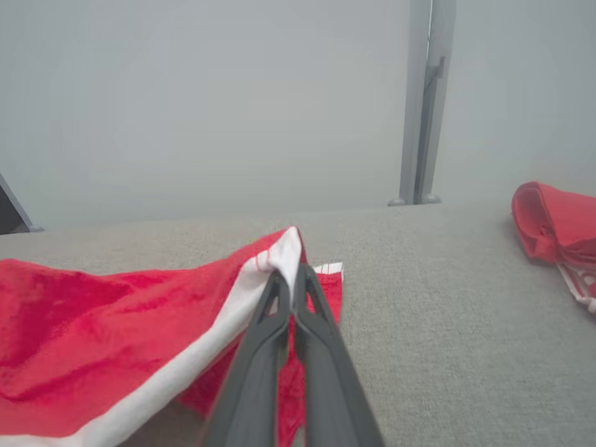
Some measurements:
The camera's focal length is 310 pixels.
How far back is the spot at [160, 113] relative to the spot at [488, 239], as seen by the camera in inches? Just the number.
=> 12.9
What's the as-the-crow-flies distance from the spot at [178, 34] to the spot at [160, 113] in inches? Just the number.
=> 5.8
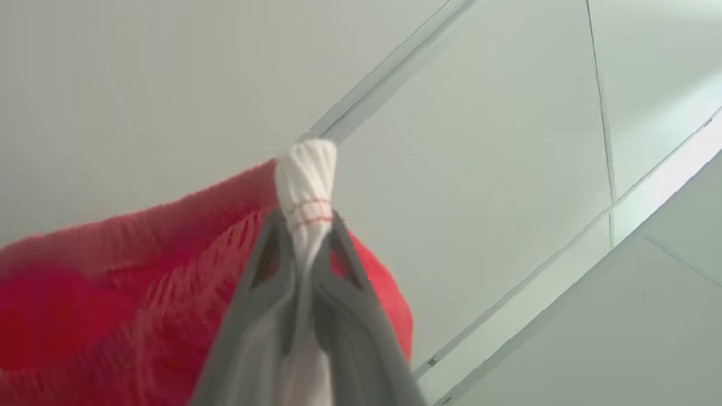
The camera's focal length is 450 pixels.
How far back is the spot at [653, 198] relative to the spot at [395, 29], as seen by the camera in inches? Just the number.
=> 28.6
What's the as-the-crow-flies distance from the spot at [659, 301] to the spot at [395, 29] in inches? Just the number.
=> 42.9
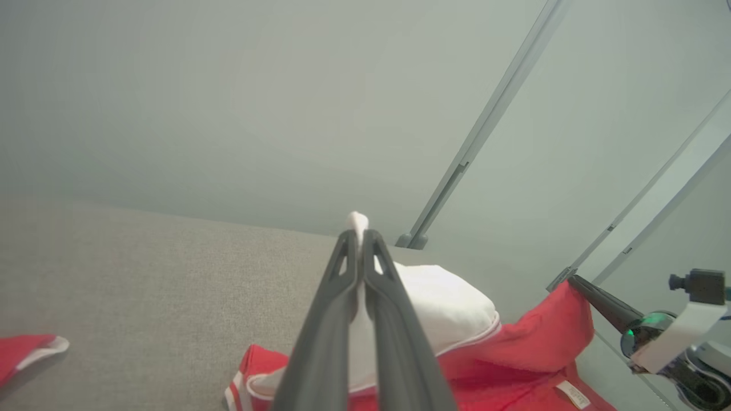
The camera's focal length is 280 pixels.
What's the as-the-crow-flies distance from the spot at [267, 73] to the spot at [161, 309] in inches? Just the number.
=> 17.2
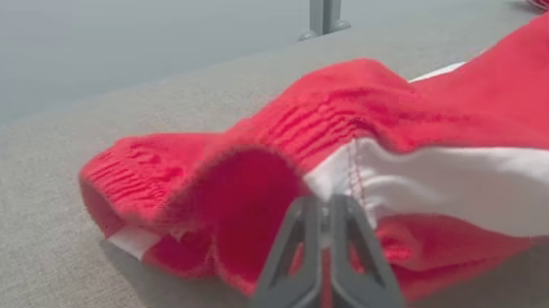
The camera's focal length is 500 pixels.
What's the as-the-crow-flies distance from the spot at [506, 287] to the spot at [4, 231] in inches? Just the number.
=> 9.0
